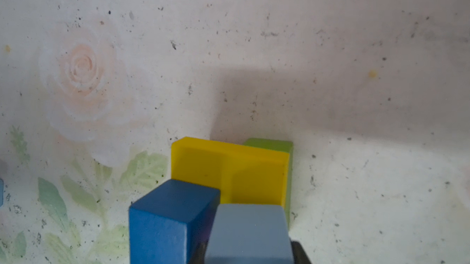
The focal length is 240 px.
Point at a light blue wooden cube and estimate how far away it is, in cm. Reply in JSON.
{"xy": [249, 261], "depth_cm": 7.8}
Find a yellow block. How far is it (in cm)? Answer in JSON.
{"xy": [246, 171], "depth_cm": 11.3}
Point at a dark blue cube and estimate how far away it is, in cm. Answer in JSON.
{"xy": [172, 215], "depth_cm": 9.5}
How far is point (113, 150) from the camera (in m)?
0.193
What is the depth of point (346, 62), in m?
0.133
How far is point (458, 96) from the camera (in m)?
0.121
